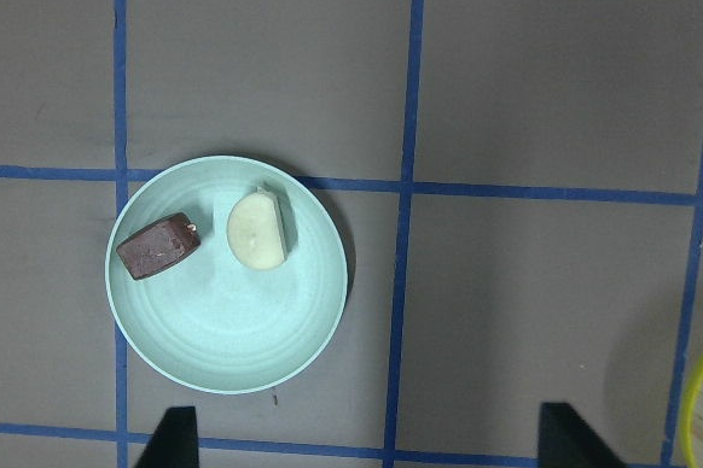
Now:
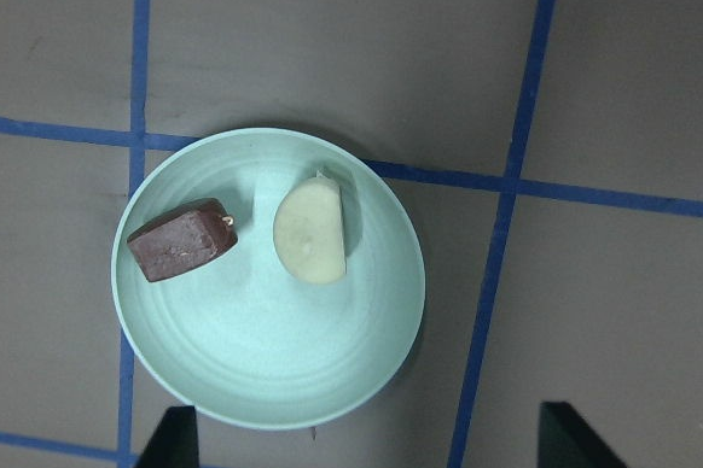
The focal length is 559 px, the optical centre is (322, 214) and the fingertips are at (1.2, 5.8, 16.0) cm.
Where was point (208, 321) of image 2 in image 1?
[183, 313]
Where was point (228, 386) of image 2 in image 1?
[203, 364]
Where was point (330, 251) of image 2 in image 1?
[270, 243]
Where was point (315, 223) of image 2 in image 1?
[257, 223]
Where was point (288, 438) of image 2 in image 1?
[253, 400]
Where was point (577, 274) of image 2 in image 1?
[466, 251]
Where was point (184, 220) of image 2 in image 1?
[158, 228]
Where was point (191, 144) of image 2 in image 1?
[161, 172]
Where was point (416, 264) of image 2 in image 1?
[338, 251]
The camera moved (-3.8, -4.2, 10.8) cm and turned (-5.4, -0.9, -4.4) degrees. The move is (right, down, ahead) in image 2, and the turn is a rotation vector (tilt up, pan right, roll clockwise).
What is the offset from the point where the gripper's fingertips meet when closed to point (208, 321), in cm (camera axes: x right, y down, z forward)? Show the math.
Same point in image 1: (183, 313)
Lens distortion: small
With the camera's turn undone = (183, 313) rotated by (5.4, 0.9, 4.4) degrees = (189, 249)
Parallax in y = 249 - 321 = -72 px
Pixels from centre = 249 - 214 = 35 px
Depth = (focal length * move down - pixels from centre * move ahead) / parallax = (559 * (-4.2) - 35 * 10.8) / (-72) = (-2347.8 - 378) / (-72) = -2725.8 / (-72) = 37.9 cm
Right of the camera = (x - centre x) * depth / focal length = (208 - 322) * 37.9 / 559 = -7.7 cm
Down from the camera = (y - centre y) * depth / focal length = (321 - 214) * 37.9 / 559 = 7.3 cm
Offset = (right, down, depth) - fingertips = (-7.7, 7.3, 37.9) - (1.2, 5.8, 16.0) = (-8.9, 1.5, 21.9) cm
If I closed now, would that point be between the fingertips? no
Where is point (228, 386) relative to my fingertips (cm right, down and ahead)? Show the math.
Same point in image 1: (203, 364)
Lens distortion: small
With the camera's turn undone = (203, 364) rotated by (5.4, 0.9, 4.4) degrees = (205, 299)
Parallax in y = 299 - 386 = -87 px
Pixels from centre = 299 - 214 = 85 px
Depth = (focal length * move down - pixels from centre * move ahead) / parallax = (559 * (-4.2) - 85 * 10.8) / (-87) = (-2347.8 - 918) / (-87) = -3265.8 / (-87) = 37.5 cm
Right of the camera = (x - centre x) * depth / focal length = (228 - 322) * 37.5 / 559 = -6.3 cm
Down from the camera = (y - centre y) * depth / focal length = (386 - 214) * 37.5 / 559 = 11.5 cm
Offset = (right, down, depth) - fingertips = (-6.3, 11.5, 37.5) - (1.2, 5.8, 16.0) = (-7.5, 5.7, 21.5) cm
If I closed now, would that point be between the fingertips? no
